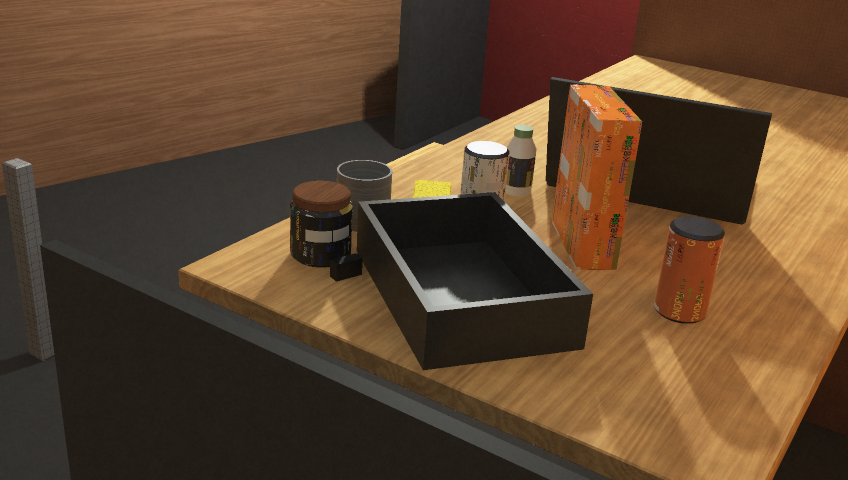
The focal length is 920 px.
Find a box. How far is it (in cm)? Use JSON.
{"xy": [595, 176], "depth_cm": 120.9}
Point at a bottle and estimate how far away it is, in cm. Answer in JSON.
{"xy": [521, 161], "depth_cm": 146.6}
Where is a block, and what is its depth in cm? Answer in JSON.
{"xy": [346, 267], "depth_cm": 119.5}
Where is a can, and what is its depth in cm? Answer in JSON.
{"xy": [689, 269], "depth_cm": 111.7}
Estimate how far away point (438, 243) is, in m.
1.301
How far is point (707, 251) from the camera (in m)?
1.106
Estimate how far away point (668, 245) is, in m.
1.133
